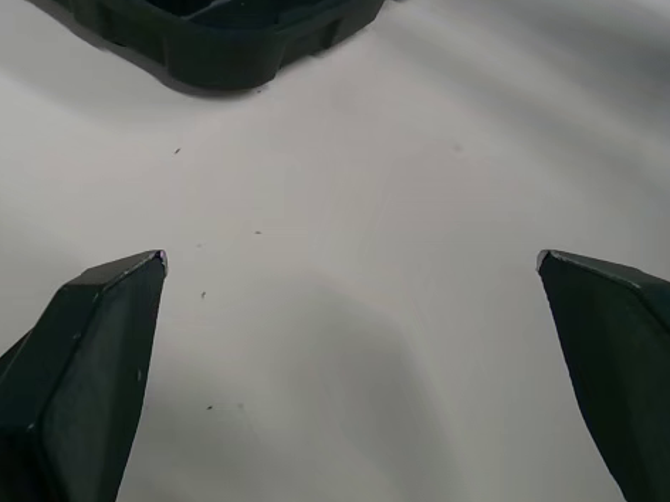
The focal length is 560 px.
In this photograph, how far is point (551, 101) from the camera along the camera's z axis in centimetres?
23.6

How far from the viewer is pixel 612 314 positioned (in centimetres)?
8.4

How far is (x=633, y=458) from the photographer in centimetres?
7.7

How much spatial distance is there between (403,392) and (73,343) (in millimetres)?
92

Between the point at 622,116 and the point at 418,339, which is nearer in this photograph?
the point at 418,339

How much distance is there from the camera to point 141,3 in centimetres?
17.5

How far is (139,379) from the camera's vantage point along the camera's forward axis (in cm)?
8.7

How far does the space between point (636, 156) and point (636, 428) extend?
18.7 cm

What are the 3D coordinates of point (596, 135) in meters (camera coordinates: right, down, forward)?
(0.107, -0.048, 0.232)

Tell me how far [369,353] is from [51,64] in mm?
136

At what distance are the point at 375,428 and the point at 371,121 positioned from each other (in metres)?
0.110

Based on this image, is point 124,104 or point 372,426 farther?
point 124,104

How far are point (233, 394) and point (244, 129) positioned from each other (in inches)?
3.53

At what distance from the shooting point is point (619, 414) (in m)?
0.081

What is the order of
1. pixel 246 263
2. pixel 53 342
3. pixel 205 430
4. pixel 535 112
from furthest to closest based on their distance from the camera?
pixel 535 112, pixel 246 263, pixel 205 430, pixel 53 342

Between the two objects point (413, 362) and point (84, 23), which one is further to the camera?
point (84, 23)

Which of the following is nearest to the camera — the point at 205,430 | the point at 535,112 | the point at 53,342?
the point at 53,342

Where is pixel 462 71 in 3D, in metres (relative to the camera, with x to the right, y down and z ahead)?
(0.052, -0.074, 0.230)

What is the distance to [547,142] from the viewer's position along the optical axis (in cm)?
21.9

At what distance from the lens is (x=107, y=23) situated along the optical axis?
0.185m

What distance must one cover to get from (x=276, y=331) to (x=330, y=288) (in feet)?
0.067

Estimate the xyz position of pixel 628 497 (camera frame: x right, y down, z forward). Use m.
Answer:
(0.040, 0.034, 0.078)

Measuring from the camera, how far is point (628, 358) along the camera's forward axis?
79 mm
